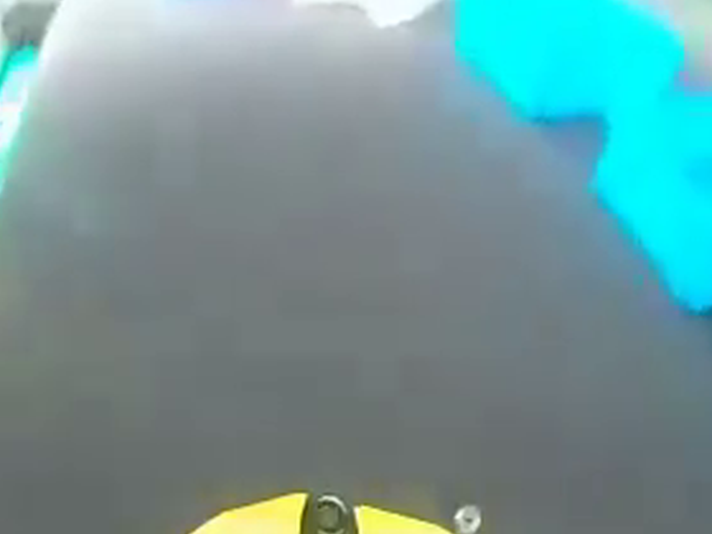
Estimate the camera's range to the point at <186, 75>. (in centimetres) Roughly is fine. Close to 36 cm.
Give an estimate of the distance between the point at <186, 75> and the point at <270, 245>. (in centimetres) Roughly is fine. It's about 18 cm.
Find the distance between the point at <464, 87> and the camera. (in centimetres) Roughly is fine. 37 cm from the camera.
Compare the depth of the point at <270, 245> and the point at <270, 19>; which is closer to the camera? It's the point at <270, 245>.
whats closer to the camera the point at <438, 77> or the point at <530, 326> the point at <530, 326>
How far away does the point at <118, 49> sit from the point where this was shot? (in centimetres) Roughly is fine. The depth is 39 cm.
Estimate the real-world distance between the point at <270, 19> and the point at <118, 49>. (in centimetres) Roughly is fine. approx 13 cm
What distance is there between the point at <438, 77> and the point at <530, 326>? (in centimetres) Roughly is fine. Approximately 22 cm.
